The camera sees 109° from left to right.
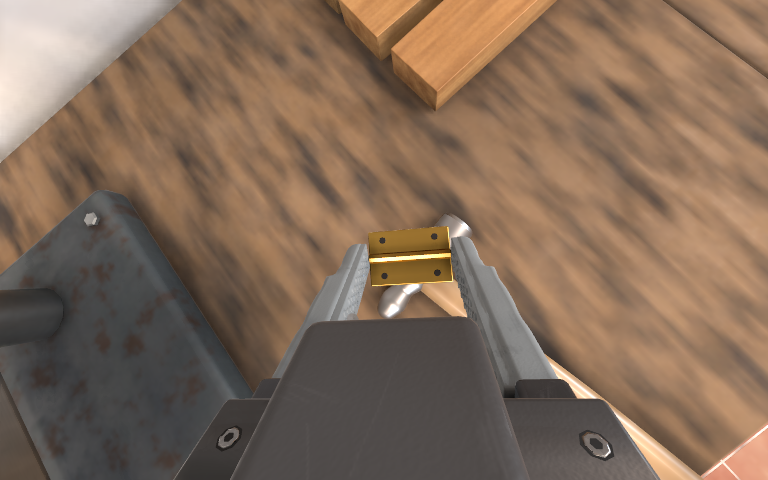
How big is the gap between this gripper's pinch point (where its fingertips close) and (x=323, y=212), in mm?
128

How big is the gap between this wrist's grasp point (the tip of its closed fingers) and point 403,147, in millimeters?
136

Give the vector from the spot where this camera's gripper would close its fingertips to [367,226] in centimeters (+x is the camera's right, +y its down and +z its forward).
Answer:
(-3.1, -2.0, 9.2)

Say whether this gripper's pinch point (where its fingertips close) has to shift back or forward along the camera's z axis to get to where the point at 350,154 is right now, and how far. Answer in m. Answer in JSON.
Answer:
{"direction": "forward", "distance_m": 0.103}

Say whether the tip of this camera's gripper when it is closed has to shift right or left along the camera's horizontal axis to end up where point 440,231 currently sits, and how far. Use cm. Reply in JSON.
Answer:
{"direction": "right", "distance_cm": 1.9}

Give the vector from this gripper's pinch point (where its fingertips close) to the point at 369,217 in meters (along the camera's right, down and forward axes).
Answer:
(-0.029, -0.029, 0.093)

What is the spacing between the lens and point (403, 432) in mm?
31

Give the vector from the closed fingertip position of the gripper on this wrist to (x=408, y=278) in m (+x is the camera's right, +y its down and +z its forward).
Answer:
(0.000, 0.016, 0.000)

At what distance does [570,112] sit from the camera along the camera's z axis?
24.8cm

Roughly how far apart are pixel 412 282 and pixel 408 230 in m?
0.032

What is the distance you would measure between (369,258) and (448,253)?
4.7cm

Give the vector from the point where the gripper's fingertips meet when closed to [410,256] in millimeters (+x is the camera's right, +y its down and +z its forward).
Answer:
(1, 2, -2)

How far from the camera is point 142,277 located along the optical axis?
25.1 cm

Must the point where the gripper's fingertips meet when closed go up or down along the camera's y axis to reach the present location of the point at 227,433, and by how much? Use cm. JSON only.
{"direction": "down", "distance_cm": 3.1}

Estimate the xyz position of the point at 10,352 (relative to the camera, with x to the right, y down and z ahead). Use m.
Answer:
(-0.350, 0.105, 0.260)

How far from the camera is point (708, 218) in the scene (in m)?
0.224

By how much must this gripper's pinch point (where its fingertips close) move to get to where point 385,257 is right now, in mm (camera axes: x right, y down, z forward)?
(-14, 3, 0)

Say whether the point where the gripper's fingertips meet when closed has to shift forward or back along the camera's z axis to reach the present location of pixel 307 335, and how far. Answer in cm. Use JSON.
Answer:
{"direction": "back", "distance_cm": 12.0}

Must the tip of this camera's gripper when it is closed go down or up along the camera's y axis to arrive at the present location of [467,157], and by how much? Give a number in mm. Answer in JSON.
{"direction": "up", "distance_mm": 84}

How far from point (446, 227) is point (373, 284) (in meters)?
0.057
